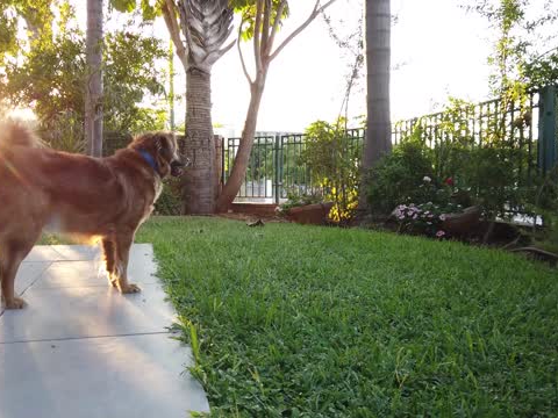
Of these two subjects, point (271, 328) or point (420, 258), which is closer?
point (271, 328)

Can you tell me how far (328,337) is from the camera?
7.91 feet

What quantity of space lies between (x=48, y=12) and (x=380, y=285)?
1341 centimetres

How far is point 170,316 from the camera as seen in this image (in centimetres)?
278

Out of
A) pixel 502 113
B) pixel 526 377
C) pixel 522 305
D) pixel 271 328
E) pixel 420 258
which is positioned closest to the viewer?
pixel 526 377

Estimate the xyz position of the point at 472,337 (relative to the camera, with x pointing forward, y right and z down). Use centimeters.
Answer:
(243, 94, 63)

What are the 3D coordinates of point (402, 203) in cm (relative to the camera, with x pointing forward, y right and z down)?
(740, 185, -8)

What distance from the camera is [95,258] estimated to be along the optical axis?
4.77 meters

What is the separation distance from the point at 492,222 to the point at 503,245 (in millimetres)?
317

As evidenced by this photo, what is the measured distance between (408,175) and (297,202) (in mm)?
3001

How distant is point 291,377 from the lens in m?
1.97

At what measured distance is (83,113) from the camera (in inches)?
434

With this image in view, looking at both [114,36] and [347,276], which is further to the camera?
[114,36]

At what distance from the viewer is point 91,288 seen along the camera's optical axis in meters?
3.52

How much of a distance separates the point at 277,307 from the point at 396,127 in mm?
7101

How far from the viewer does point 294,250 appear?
16.7 feet

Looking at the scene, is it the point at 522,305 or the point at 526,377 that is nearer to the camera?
the point at 526,377

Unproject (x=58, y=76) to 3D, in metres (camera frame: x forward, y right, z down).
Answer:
(10.32, -4.69, -2.83)

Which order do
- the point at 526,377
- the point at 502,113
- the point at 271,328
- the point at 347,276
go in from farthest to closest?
the point at 502,113 → the point at 347,276 → the point at 271,328 → the point at 526,377

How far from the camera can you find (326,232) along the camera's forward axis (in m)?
6.65

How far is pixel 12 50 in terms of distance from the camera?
38.5 ft

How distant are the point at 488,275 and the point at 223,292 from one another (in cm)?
210

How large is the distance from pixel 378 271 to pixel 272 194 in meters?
8.44
